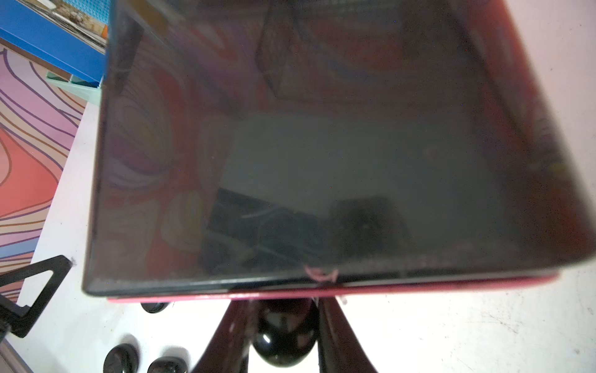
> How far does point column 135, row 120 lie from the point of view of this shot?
9.4 cm
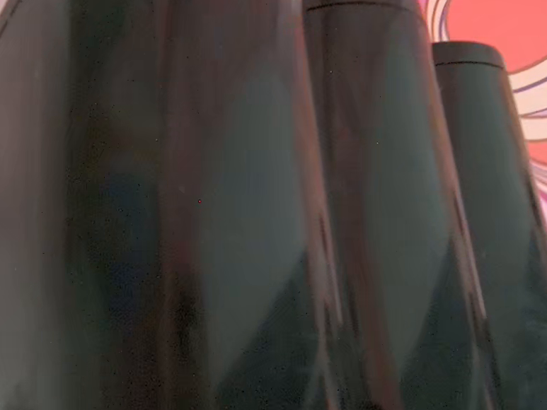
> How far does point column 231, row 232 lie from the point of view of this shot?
8.0 cm
